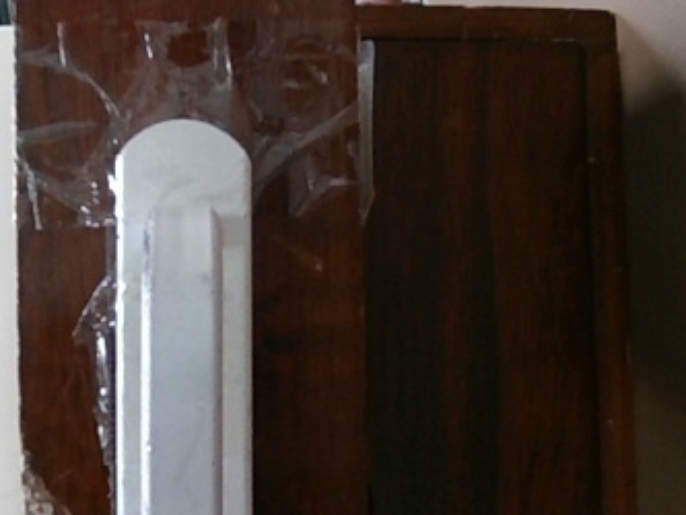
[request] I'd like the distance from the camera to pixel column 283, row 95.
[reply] about 18.7 cm
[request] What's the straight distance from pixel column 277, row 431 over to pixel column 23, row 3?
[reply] about 11.5 cm
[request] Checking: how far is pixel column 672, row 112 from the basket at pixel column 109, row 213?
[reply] not in view
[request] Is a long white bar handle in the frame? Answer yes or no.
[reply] yes
